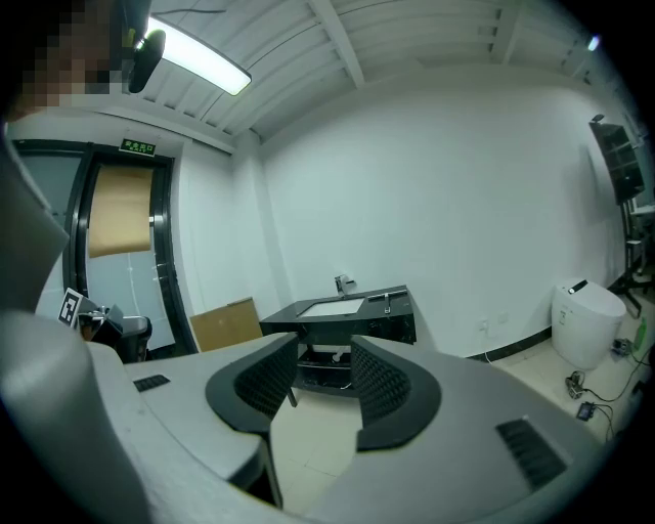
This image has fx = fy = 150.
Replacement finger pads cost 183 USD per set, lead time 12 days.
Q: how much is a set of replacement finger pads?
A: 183 USD
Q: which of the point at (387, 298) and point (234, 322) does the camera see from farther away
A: point (234, 322)
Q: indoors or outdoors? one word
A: Indoors
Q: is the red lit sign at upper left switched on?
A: The lit sign at upper left is green, not red, and it is on.
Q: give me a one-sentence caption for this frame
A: Fisheye view past two black textured gripper fingers toward a black sink cabinet and a white toilet-like fixture in a white-walled room.
